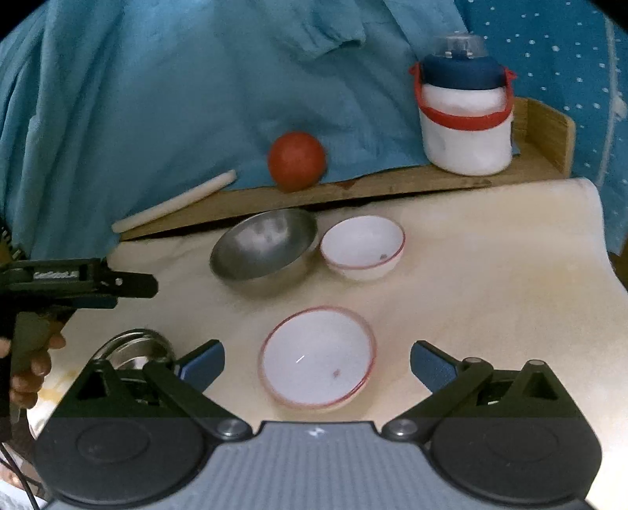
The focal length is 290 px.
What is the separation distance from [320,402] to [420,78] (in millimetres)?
326

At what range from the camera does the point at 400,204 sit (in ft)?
1.090

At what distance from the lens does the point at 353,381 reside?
0.703ft

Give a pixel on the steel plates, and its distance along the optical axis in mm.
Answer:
[137,349], 264 mm

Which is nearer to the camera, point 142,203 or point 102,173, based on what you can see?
point 102,173

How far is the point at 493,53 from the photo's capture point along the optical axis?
240mm

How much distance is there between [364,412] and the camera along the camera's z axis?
19.9 centimetres

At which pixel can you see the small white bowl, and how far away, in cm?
[363, 247], 32.0 cm

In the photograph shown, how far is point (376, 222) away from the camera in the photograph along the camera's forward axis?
31.4 centimetres

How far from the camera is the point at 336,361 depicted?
0.772 feet

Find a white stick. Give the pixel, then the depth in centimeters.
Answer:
[177, 202], 38.9 centimeters

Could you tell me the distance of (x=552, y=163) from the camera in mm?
253

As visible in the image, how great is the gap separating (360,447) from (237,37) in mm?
381

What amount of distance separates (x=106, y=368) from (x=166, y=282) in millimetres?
355

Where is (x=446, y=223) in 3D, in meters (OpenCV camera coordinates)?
(0.146, -0.052, 0.306)

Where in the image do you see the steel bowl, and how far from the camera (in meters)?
(265, 245), 0.340 meters

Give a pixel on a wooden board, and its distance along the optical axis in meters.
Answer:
(353, 188), 0.313 meters

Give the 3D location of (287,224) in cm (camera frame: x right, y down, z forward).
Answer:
(-3.8, -5.2, 33.3)

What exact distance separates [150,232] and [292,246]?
0.260 meters

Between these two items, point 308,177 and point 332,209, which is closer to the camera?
point 308,177

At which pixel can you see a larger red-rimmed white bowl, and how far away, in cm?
(318,357), 23.6 cm

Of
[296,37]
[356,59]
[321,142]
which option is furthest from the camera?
[321,142]

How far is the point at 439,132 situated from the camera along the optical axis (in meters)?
0.253
